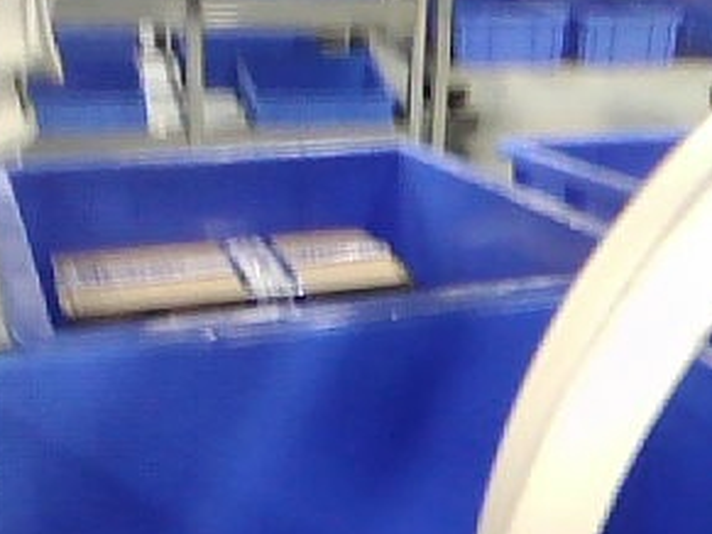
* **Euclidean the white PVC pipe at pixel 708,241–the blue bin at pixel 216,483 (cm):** 51
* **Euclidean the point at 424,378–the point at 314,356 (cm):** 6
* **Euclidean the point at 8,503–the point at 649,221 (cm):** 49
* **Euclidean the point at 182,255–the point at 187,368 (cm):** 45
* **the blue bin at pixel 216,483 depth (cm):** 58
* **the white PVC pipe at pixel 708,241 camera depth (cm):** 9
